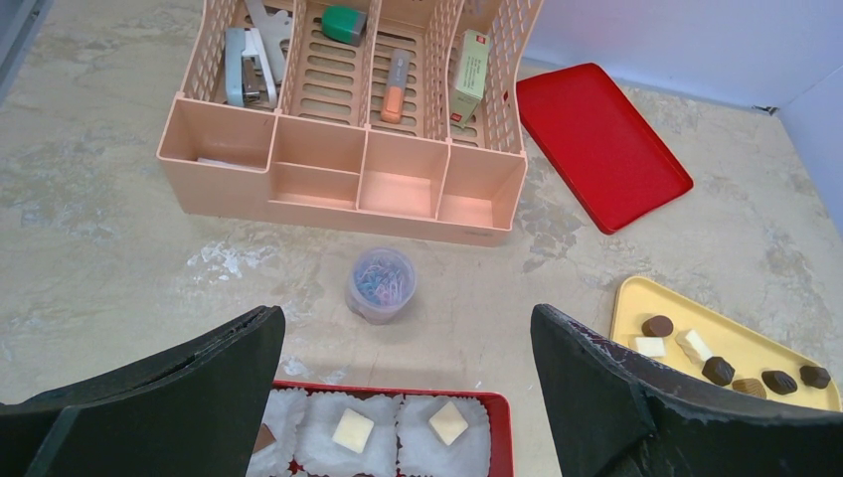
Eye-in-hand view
1. Which way — left or right — should the gripper slide to line up with the peach file organizer at (311, 164)?
1) right
2) left
2) left
2. Looking at the picture, is the peach file organizer at (311, 164) down or up from the red box at (493, 401)? Just say which.
1) down
2) up
2) up
3. Is the peach file organizer at (311, 164) to the left or right of the red box at (493, 401) in the image?
1) left
2) right
1) left
